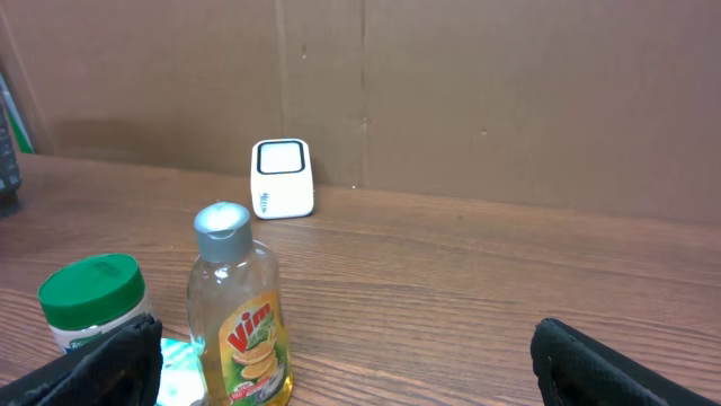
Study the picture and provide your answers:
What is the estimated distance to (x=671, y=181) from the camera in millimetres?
519

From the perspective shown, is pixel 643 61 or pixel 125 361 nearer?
pixel 125 361

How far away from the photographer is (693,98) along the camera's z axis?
0.472 m

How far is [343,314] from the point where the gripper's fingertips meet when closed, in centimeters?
28.5

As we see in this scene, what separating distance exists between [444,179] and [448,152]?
0.048 m

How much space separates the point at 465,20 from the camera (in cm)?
50.7

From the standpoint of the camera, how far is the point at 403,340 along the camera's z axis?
0.338 metres

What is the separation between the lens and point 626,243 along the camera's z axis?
490 mm

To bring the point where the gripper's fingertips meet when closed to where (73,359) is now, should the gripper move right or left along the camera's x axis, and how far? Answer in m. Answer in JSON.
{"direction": "left", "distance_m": 0.054}

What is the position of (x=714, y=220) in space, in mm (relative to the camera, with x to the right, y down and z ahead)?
(520, 28, 527)

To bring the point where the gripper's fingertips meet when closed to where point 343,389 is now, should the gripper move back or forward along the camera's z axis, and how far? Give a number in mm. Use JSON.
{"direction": "forward", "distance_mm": 197}

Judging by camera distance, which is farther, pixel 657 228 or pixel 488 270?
pixel 657 228

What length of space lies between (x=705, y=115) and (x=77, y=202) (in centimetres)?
94.2

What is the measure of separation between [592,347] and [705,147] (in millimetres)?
603

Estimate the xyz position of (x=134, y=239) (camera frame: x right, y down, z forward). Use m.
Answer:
(-0.305, 0.052, 0.497)

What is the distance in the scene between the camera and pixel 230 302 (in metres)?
0.219

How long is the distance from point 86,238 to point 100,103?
1.278 ft

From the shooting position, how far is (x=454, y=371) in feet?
1.008

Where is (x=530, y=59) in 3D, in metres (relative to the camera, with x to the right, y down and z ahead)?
(0.240, -0.198, 0.505)

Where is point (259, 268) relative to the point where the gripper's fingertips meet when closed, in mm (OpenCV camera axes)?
(-60, 7, 132)

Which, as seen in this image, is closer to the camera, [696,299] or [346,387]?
[346,387]

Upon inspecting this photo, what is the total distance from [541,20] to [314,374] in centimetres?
50.9

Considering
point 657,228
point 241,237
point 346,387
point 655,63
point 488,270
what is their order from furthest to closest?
point 657,228 > point 655,63 > point 488,270 > point 346,387 > point 241,237

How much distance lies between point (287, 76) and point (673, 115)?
1.849 ft

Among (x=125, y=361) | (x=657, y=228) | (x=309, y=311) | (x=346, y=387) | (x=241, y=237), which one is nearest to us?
(x=125, y=361)

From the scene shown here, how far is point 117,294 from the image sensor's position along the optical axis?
275 millimetres

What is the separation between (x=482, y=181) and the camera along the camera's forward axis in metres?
0.596
